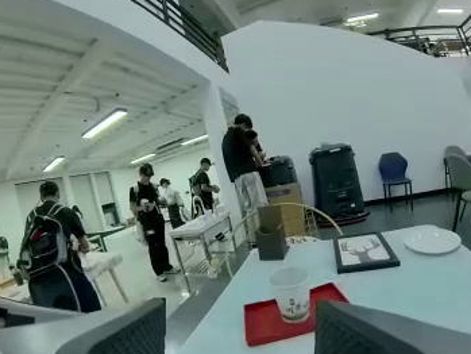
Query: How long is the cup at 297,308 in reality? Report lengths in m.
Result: Roughly 0.101 m at its longest.
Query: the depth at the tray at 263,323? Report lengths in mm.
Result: That's 352 mm.
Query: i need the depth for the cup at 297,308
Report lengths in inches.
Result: Maybe 12.6 in.
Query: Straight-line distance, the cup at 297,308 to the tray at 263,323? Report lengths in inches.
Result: Approximately 3.0 in.
